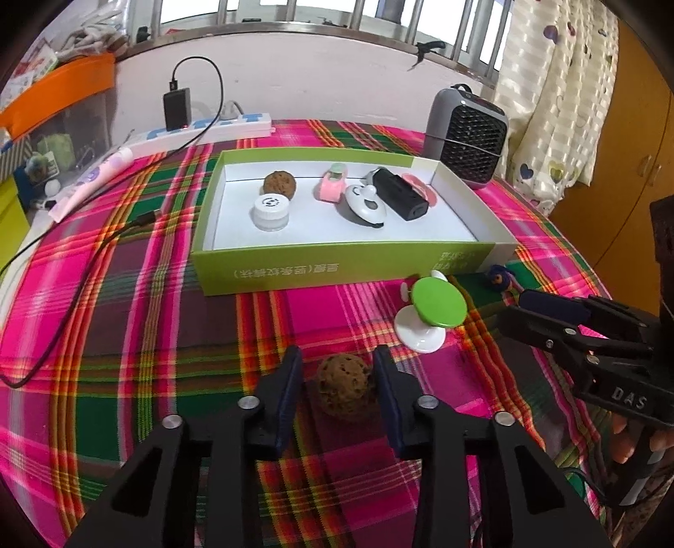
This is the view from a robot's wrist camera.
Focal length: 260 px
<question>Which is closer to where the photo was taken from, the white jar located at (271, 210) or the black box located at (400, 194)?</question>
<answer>It looks like the white jar is nearer.</answer>
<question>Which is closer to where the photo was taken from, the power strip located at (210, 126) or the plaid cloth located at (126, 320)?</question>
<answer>It looks like the plaid cloth is nearer.</answer>
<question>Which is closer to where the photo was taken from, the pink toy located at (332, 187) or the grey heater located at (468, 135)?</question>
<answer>It looks like the pink toy is nearer.</answer>
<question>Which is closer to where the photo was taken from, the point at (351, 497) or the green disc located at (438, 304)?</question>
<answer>It looks like the point at (351, 497) is nearer.</answer>
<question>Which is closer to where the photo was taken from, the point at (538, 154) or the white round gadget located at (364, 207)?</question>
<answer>It looks like the white round gadget located at (364, 207) is nearer.</answer>
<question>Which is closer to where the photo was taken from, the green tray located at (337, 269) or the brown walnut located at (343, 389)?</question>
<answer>It looks like the brown walnut is nearer.</answer>
